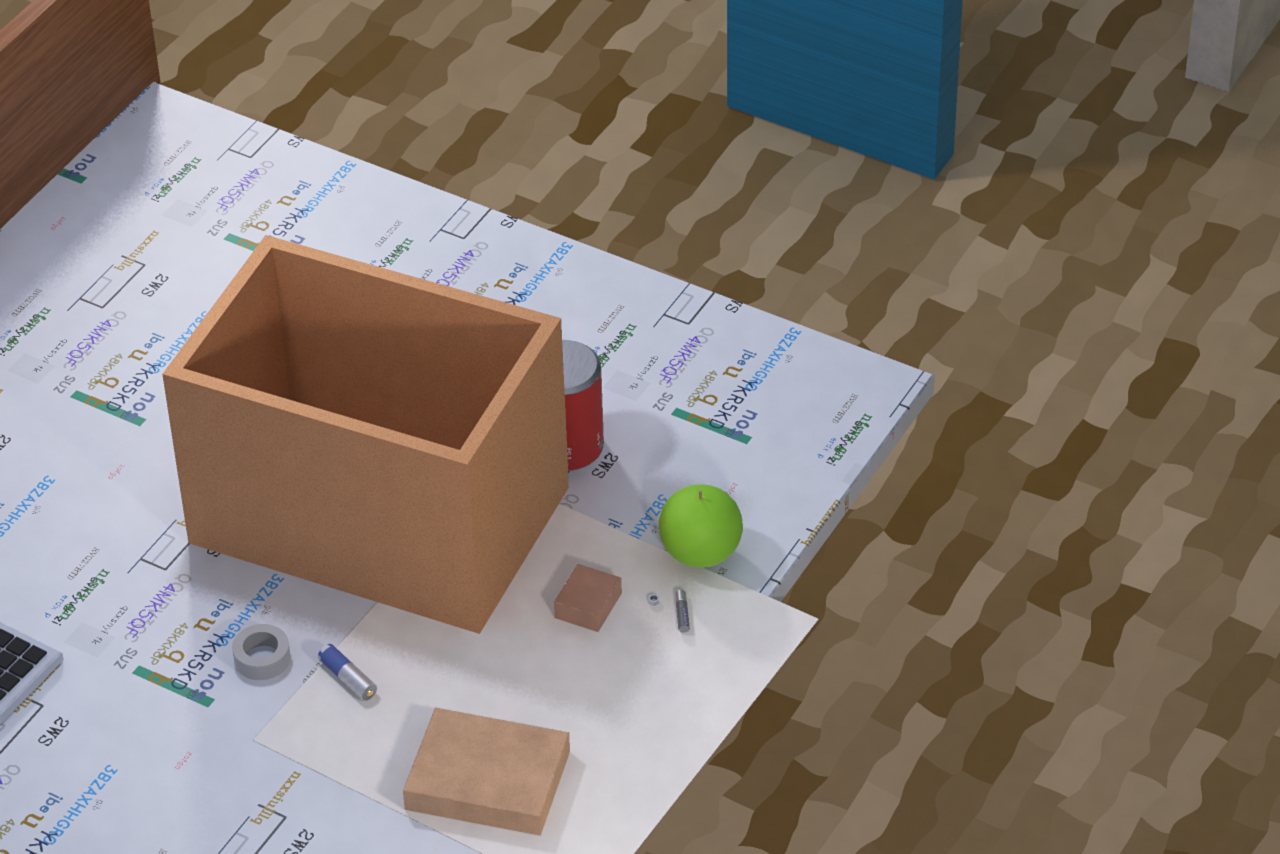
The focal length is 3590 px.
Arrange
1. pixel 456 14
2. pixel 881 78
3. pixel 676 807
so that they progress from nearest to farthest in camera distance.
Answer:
pixel 676 807 → pixel 881 78 → pixel 456 14

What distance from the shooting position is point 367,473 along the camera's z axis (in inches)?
124.97

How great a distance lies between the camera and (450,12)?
16.527 feet

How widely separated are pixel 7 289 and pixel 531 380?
676mm

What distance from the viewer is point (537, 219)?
4725 millimetres

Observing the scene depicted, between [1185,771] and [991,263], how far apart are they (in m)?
0.867

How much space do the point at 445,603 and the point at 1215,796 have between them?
3.767 feet

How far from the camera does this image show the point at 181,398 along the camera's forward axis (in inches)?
126.35

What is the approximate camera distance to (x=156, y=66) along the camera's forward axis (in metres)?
3.829

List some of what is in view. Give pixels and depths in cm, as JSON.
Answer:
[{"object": "block", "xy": [588, 597], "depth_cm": 326.4}]

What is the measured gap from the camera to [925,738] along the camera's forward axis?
13.401ft

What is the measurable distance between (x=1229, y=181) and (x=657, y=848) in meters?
1.345

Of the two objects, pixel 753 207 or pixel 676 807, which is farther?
pixel 753 207

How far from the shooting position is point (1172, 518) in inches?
170.15

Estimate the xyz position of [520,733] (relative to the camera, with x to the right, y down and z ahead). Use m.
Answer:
(-0.105, 0.268, 3.145)

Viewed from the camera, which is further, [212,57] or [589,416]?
[212,57]

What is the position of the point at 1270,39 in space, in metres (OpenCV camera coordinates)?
(0.872, -0.536, 4.964)

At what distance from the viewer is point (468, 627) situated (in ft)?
10.714
